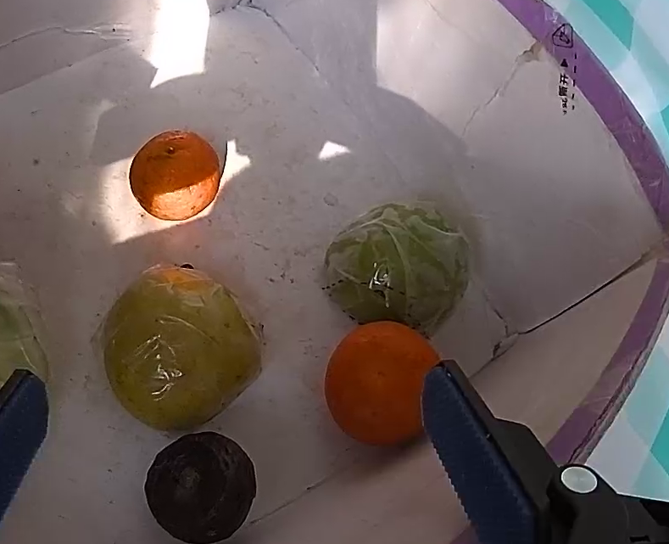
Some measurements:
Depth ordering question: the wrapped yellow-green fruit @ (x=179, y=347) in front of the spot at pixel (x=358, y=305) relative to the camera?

Yes

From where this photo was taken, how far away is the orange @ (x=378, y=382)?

Around 18 cm

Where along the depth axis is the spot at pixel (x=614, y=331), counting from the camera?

Around 13 cm

